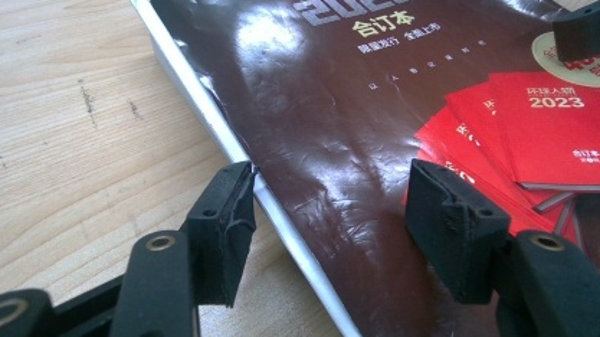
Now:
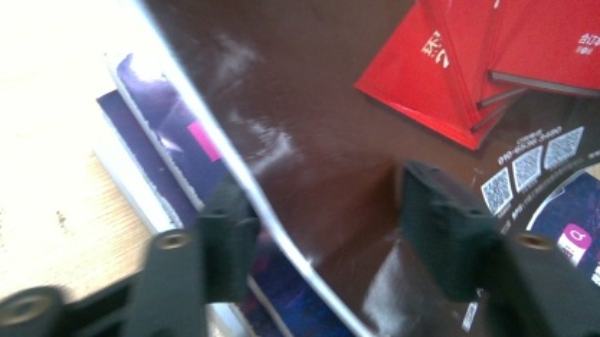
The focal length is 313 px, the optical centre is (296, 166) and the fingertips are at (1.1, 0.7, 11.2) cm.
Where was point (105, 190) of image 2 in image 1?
[166, 90]
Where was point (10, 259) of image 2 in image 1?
[98, 132]
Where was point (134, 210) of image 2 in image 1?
[189, 106]
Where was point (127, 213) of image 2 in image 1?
[183, 107]
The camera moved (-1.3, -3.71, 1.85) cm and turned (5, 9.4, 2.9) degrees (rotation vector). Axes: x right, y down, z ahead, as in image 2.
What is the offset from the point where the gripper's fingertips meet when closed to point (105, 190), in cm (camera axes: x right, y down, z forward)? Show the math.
Same point in image 1: (166, 90)
Lens distortion: small
Without the rotation = (166, 90) rotated by (-5, -9.4, -2.9) degrees = (100, 122)
Shift in y = 122 - 190 = -68 px
Pixels from centre = 122 - 166 = -44 px
Depth = (focal length × move down - pixels from centre × move ahead) / shift = (313 × (-3.71) - (-44) × 1.85) / (-68) = (-1161.23 - (-81.4)) / (-68) = -1079.83 / (-68) = 15.9 cm
Right of the camera = (x - centre x) × depth / focal length = (105 - 296) × 15.9 / 313 = -9.7 cm
Down from the camera = (y - centre y) × depth / focal length = (190 - 166) × 15.9 / 313 = 1.2 cm
Offset = (right, down, depth) - fingertips = (-9.7, 1.2, 15.9) - (1.1, 0.7, 11.2) = (-10.8, 0.5, 4.7) cm
Is that point where the fingertips would close? no
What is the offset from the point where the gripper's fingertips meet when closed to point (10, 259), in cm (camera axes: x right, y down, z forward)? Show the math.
Same point in image 1: (98, 132)
Lens distortion: small
Without the rotation = (98, 132) rotated by (-5, -9.4, -2.9) degrees = (17, 170)
Shift in y = 170 - 259 = -89 px
Pixels from centre = 170 - 166 = 4 px
Depth = (focal length × move down - pixels from centre × move ahead) / shift = (313 × (-3.71) - 4 × 1.85) / (-89) = (-1161.23 - 7.4) / (-89) = -1168.63 / (-89) = 13.1 cm
Right of the camera ≈ -12.1 cm
Down from the camera ≈ 4.0 cm
Offset = (right, down, depth) - fingertips = (-12.1, 4.0, 13.1) - (1.1, 0.7, 11.2) = (-13.2, 3.3, 1.9) cm
Is that point where the fingertips would close? no
